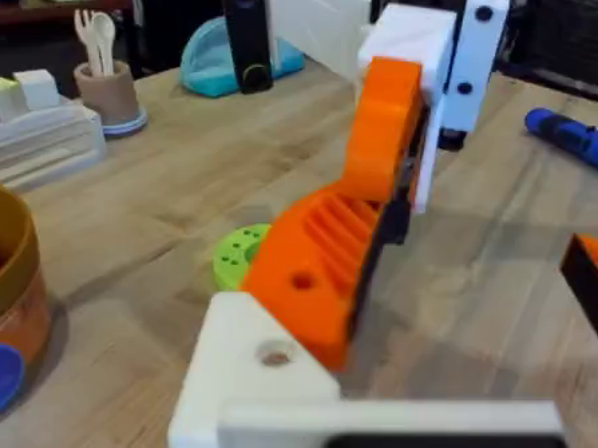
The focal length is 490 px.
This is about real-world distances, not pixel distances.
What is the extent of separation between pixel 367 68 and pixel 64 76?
2.888 meters

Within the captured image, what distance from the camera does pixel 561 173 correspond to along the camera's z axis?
59.8cm

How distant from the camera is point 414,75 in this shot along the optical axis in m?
0.162

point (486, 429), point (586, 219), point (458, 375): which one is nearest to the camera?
point (486, 429)

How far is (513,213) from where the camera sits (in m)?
0.516

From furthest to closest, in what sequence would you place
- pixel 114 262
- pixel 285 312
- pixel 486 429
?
pixel 114 262 > pixel 285 312 > pixel 486 429

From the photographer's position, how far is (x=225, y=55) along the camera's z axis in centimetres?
69.6

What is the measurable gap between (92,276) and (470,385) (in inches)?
11.87

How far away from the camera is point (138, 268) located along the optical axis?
1.351ft

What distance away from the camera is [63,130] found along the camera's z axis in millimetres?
508

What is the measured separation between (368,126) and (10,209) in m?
0.269

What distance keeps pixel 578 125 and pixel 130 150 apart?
1.858 ft

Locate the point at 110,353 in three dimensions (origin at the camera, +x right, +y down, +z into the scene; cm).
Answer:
(-12.8, 8.9, 34.3)

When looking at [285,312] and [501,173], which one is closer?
[285,312]

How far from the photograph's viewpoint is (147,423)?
0.994 ft

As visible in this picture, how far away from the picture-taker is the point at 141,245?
435 millimetres

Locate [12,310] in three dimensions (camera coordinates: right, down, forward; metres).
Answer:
(-0.153, 0.047, 0.274)

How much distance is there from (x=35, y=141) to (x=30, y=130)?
0.011 metres

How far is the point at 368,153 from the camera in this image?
0.143 m

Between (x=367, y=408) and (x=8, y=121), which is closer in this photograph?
(x=367, y=408)

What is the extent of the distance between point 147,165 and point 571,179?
506 millimetres

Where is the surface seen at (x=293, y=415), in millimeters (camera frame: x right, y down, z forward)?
(-1, 34, 87)
